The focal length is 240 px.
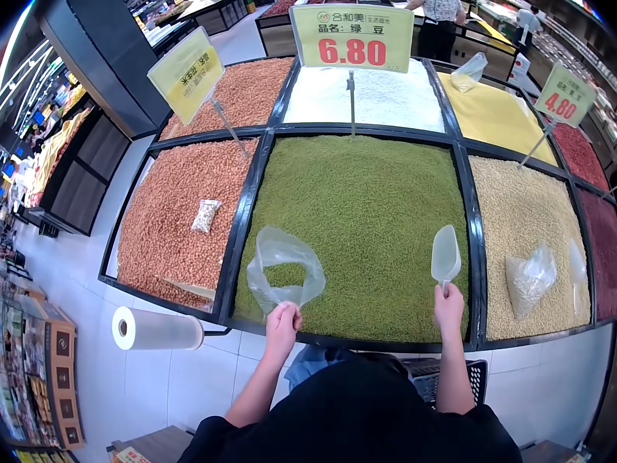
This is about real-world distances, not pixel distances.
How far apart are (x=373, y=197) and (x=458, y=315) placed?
0.388 meters

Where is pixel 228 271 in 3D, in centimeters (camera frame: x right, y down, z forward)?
(-25.3, 12.6, 71.5)

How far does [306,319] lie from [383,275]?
0.253 meters

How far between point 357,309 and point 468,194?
21.68 inches

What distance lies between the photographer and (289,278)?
0.650 m

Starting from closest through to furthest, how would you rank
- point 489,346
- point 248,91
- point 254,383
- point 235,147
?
point 254,383 → point 489,346 → point 235,147 → point 248,91

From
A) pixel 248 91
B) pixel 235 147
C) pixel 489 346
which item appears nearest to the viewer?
pixel 489 346

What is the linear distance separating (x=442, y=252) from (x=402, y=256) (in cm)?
12.0

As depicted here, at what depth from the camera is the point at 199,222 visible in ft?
2.590

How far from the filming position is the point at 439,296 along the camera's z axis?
1.656 feet

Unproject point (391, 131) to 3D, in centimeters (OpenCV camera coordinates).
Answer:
(32.7, -39.8, 84.4)

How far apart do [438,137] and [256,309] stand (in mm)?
942

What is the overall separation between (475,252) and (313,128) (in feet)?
2.492

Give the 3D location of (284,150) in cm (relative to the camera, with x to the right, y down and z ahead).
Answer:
(-9.4, -32.3, 90.4)

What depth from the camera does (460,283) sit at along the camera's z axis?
613 millimetres

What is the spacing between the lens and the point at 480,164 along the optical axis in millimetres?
764

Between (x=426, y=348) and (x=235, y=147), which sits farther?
(x=235, y=147)

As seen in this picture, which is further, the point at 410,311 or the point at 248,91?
the point at 248,91

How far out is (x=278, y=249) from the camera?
1.933 feet

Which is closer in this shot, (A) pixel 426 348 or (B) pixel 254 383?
(B) pixel 254 383

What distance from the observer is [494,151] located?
0.733m

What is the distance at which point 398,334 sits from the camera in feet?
1.945

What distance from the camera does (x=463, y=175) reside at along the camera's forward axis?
712 mm
